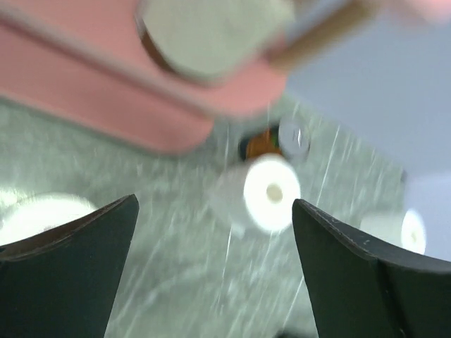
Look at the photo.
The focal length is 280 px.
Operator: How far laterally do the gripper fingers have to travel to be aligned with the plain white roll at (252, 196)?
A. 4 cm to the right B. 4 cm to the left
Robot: A
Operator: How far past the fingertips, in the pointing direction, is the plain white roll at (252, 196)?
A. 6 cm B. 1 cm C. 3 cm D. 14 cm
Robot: D
